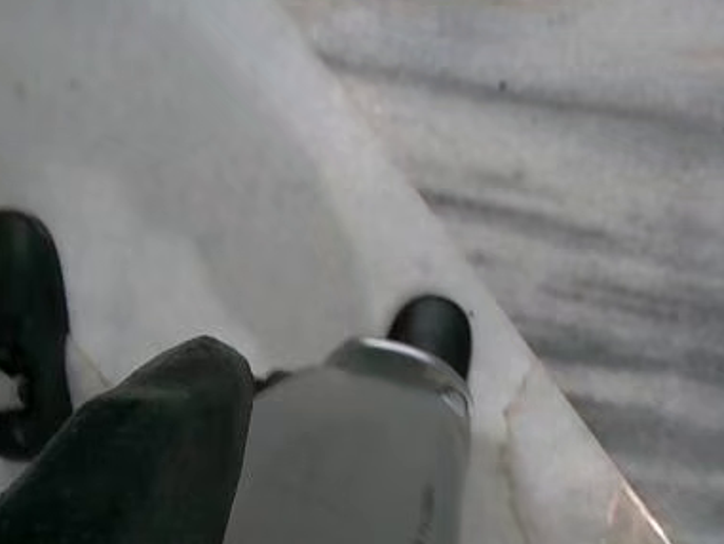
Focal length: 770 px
Has the surface at 52,261 got more than 500 millimeters of space between it and the camera? -> Yes
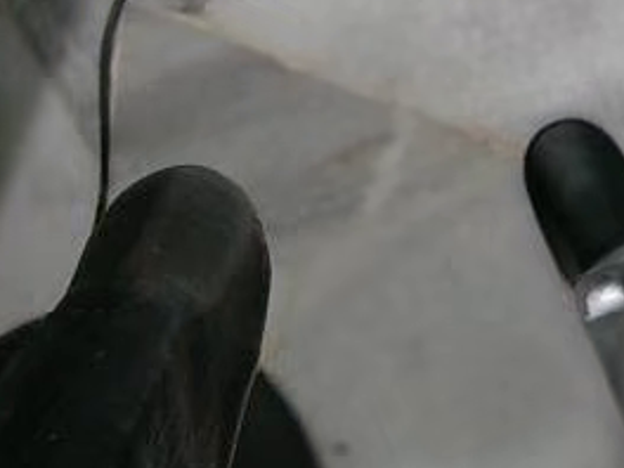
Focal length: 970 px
Has the surface at 450,457 got more than 400 millimeters of space between it and the camera? -> Yes
